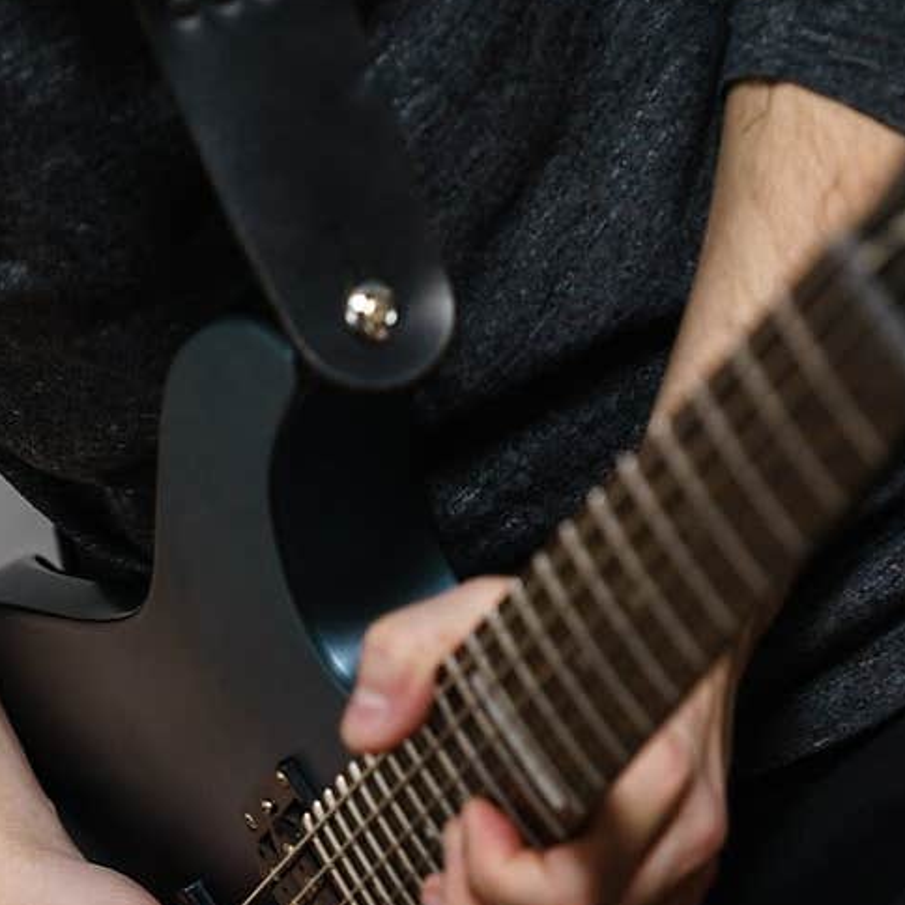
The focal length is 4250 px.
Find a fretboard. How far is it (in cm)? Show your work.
Location: (675, 556)
Edge pixels: (459, 806), (894, 307)
Size in pixels = √((894 - 459)² + (806 - 307)²) = 662 px
True size ≈ 14.4 cm
Distance from the camera = focal length × true size / size in pixels = 4250 × 14.4 / 662 = 92.4 cm
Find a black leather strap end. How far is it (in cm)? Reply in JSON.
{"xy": [292, 126], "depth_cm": 109.0}
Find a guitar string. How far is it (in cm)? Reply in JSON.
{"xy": [440, 743], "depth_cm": 104.2}
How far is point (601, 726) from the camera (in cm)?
97.2
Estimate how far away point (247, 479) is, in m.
1.127
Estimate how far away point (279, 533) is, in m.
1.127
